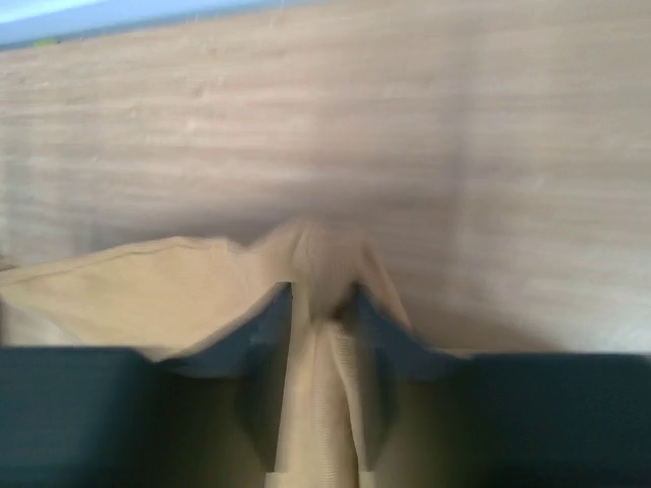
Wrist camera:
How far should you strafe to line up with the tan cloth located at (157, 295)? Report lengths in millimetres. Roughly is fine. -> 124 left
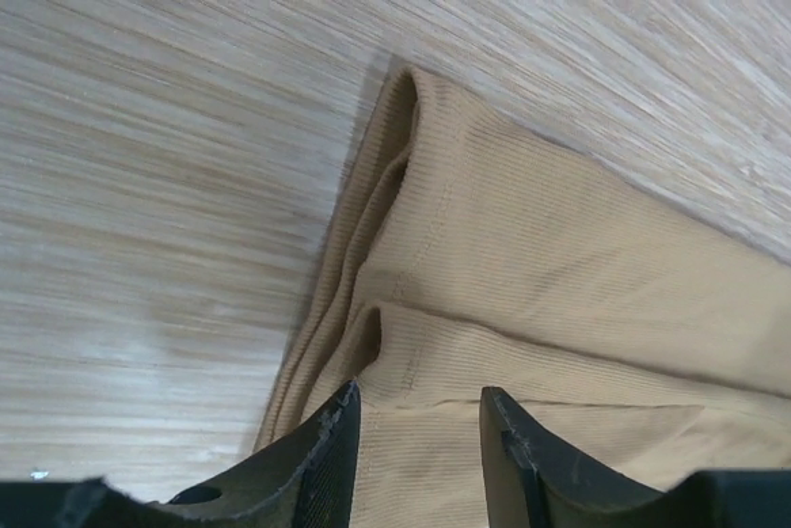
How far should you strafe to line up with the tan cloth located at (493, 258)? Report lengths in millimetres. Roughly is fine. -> 23 right
